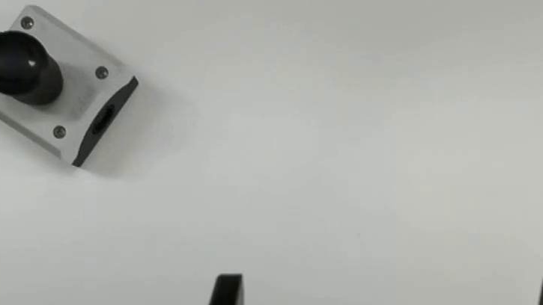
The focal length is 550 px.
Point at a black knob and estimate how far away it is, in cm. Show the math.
Position in the image: (20, 67)
Endpoints: (9, 94), (34, 37)
Span in pixels = √((34 - 9)² + (94 - 37)²) = 62 px
Real span ≈ 3.6 cm
Distance from the camera = focal length · real span / span in pixels = 550 · 3.6 / 62 = 31.9 cm
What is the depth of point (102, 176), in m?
0.416
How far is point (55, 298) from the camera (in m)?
0.414
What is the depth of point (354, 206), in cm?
43.2
